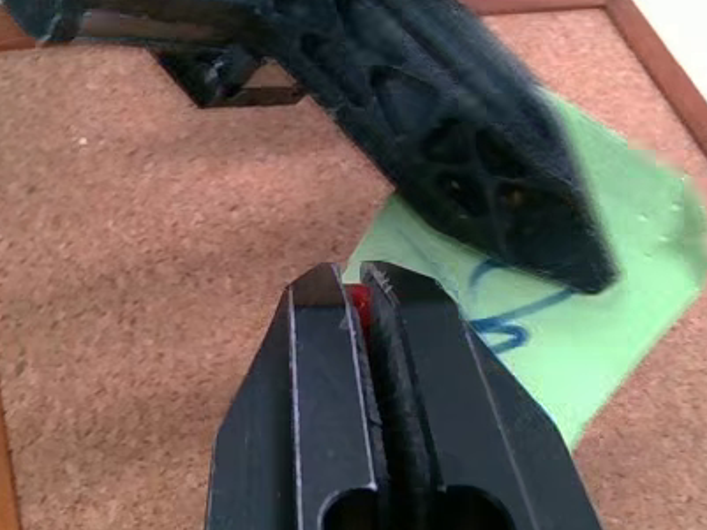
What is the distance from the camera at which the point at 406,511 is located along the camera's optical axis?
0.065 metres

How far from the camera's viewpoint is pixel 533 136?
0.121 meters

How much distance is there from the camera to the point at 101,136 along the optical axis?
20.4 centimetres

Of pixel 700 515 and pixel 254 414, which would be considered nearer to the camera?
pixel 254 414

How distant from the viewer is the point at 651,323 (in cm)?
12.9

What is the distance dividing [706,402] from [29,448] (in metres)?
0.195

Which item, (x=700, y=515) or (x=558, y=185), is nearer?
(x=558, y=185)

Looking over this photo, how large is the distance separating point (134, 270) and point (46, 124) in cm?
5.7

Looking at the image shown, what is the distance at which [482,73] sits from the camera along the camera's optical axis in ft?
0.395

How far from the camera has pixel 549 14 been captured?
0.306 meters

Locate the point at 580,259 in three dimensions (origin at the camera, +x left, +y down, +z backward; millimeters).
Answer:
(-39, -1, -126)

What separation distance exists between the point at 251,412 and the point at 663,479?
0.172 meters

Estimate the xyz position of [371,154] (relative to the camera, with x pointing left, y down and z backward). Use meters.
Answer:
(-0.003, -0.020, -0.129)

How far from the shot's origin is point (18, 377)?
16.1cm

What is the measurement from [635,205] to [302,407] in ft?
0.279

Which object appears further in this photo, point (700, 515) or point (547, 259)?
point (700, 515)

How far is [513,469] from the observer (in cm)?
6.3

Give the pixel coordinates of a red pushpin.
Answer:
(358, 301)
